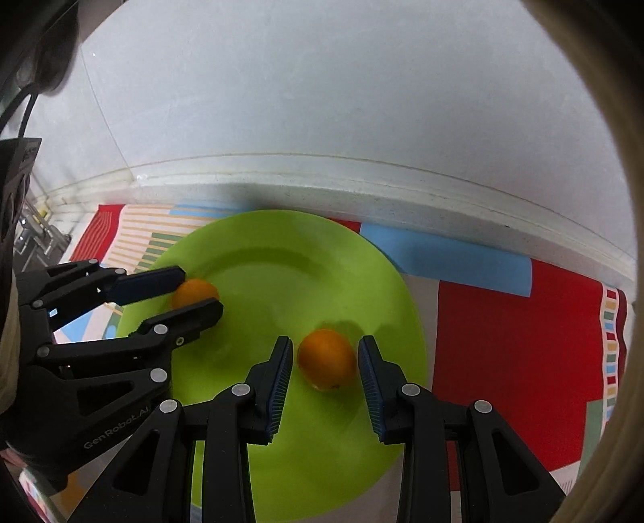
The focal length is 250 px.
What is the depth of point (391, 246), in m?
0.181
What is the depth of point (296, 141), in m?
0.160
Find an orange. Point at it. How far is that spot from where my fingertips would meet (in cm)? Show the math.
Where the fingertips would meet: at (328, 344), depth ≈ 12.9 cm
Orange: at (325, 355), depth ≈ 11.0 cm
Forward = object depth - fingertip depth = 11.0 - 12.9 = -1.9 cm
Right of the fingertips ≈ -0.1 cm
Down from the fingertips ≈ -0.1 cm
Straight-line distance = sqrt(forward^2 + right^2 + down^2) = sqrt((-1.9)^2 + (-0.1)^2 + (-0.1)^2) = 1.9 cm
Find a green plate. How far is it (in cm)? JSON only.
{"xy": [289, 273], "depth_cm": 17.6}
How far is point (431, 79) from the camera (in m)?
0.098
